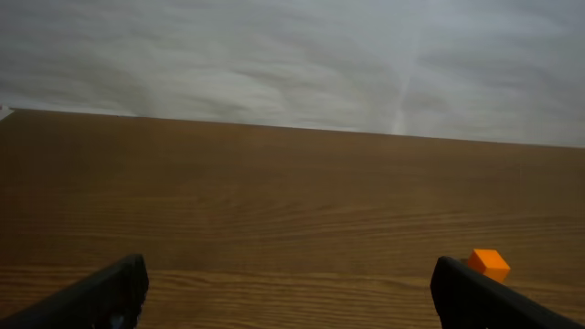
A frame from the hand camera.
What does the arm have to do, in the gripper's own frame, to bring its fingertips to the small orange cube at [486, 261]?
Right: 0.201 meters, down: 0.156 meters and forward: 0.175 meters

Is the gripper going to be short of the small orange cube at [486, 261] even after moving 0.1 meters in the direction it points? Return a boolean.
True

